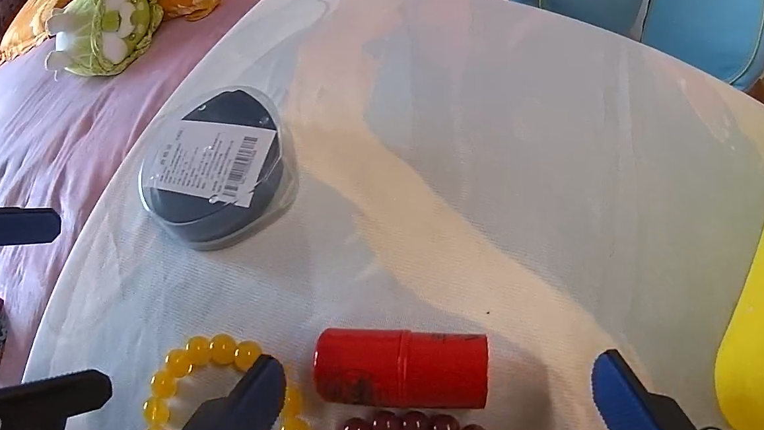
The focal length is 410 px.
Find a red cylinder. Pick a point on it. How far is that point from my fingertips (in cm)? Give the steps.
Where the fingertips would meet: at (445, 356), depth ≈ 12.9 cm
Red cylinder: at (358, 366), depth ≈ 11.7 cm
Ahead = object depth − fingertip depth = 11.7 − 12.9 = -1.2 cm
Right of the fingertips ≈ -2.6 cm
Down from the fingertips ≈ 0.0 cm
Distance = √(ahead² + right² + down²) = √((-1.2)² + (-2.6)² + 0.0²) = 2.9 cm
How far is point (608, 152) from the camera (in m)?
0.18
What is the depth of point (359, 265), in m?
0.15
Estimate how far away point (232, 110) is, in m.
0.16
